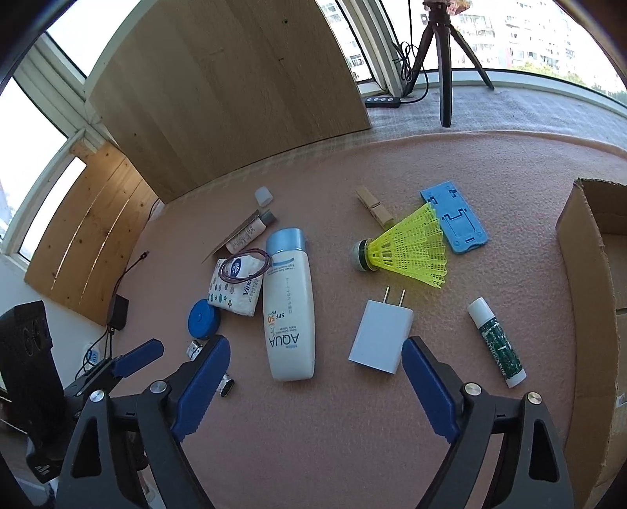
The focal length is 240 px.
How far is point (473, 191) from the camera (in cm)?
19.2
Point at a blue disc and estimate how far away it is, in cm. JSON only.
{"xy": [203, 322], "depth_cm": 24.9}
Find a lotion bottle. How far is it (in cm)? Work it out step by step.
Pixel: (288, 296)
Edges: (263, 306), (313, 303)
Span in pixels = √((313 - 263)² + (306 - 303)²) = 50 px
Actual span ≈ 4.4 cm
Depth = focal length · actual span / span in pixels = 240 · 4.4 / 50 = 21.1 cm
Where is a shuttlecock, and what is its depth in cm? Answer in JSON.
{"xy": [410, 249], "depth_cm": 15.3}
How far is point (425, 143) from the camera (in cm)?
24.6
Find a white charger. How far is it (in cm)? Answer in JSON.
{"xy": [386, 324], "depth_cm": 15.7}
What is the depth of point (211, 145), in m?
0.380
